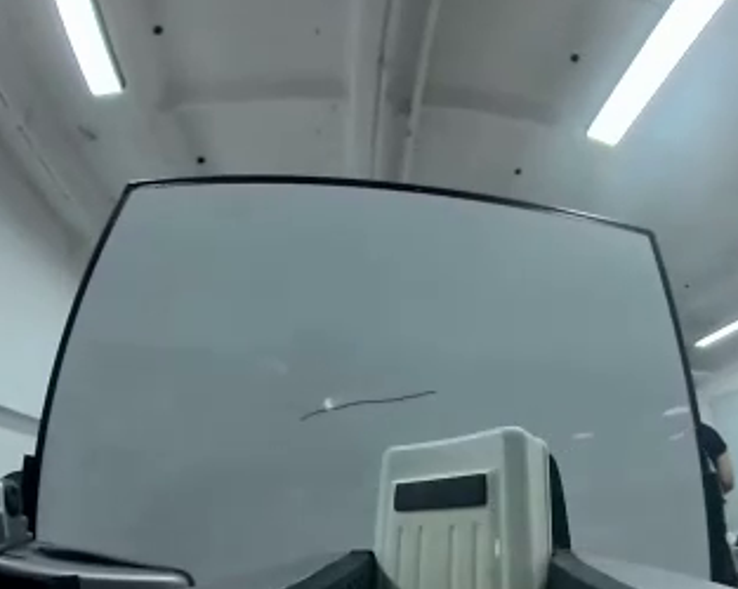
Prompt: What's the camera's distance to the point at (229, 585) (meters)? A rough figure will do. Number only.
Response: 0.07

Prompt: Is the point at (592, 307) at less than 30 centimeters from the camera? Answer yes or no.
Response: no

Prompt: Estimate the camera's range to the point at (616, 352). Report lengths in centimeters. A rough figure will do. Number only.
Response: 52

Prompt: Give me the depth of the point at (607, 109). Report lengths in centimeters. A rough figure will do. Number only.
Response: 141

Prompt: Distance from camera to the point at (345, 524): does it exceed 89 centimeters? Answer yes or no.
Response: no

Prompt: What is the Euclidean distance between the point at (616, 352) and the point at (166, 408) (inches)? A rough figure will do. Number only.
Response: 29

